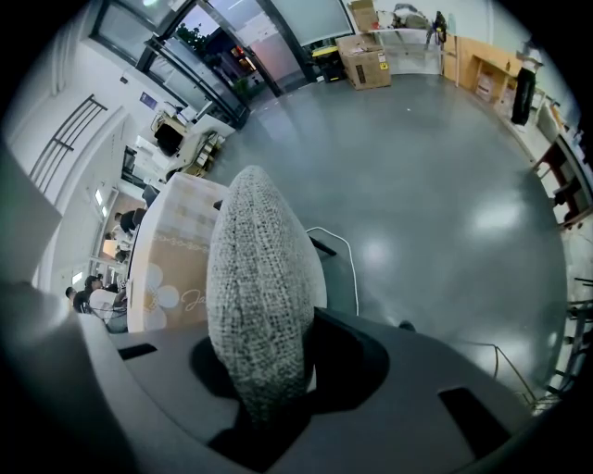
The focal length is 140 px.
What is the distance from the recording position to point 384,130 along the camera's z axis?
896 millimetres

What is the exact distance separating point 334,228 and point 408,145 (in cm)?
90.9

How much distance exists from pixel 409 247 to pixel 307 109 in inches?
78.69

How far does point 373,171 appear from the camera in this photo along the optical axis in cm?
85.3

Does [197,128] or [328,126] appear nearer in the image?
[328,126]

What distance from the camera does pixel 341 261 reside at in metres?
0.79

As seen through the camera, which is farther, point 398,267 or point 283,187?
point 283,187

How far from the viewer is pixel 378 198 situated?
79.3 centimetres

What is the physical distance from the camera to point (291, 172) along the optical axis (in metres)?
1.21

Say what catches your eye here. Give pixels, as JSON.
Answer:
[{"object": "woven grey backrest", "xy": [259, 287]}, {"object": "thin white cable", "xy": [351, 259]}]

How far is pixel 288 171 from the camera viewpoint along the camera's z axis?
1.23 m

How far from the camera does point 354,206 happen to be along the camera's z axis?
851 mm

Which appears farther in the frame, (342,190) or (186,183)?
(342,190)

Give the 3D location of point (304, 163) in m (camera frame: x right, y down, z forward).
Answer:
(0.106, -0.688, 1.171)

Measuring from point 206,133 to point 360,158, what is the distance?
116.99 inches

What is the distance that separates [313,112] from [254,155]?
3.065 feet

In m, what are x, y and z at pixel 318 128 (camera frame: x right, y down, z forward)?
(0.272, -1.184, 1.244)

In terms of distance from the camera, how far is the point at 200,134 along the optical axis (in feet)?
6.68
